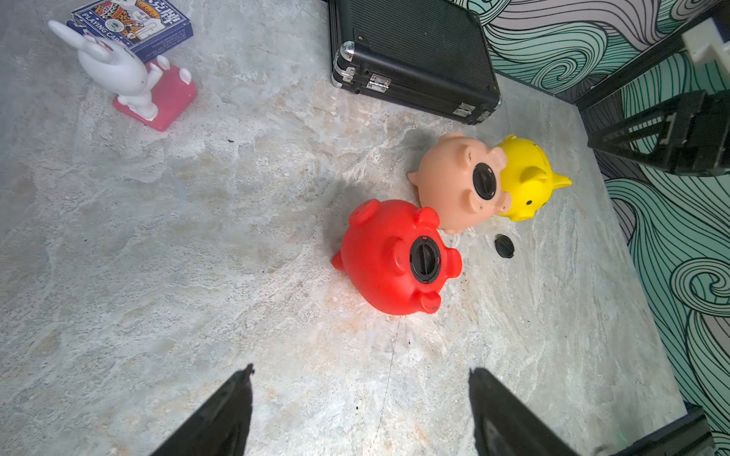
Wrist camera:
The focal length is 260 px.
- What vertical direction in the picture is the white figurine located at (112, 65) from the peach-pink piggy bank, up or down?
= up
- hey, quick one: if someone slid the peach-pink piggy bank over to the white figurine, would it be getting closer to the camera or farther from it?
= closer
- Is the peach-pink piggy bank to the left or right of the white figurine in the image?
= right
